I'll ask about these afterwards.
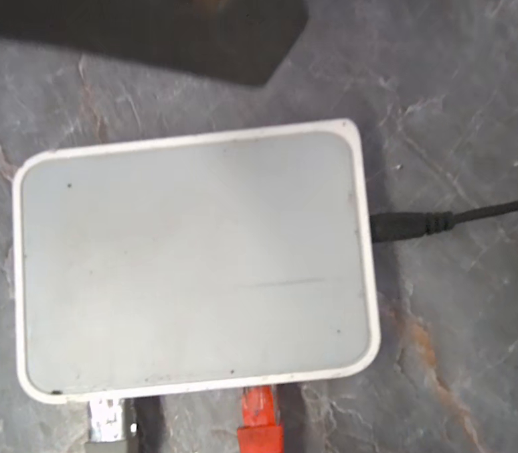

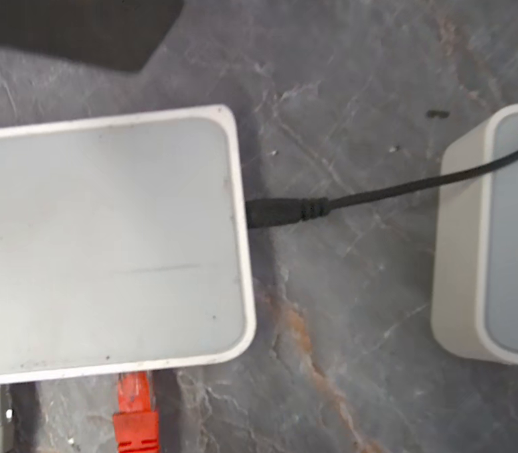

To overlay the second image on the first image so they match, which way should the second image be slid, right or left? Right
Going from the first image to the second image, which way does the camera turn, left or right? Right
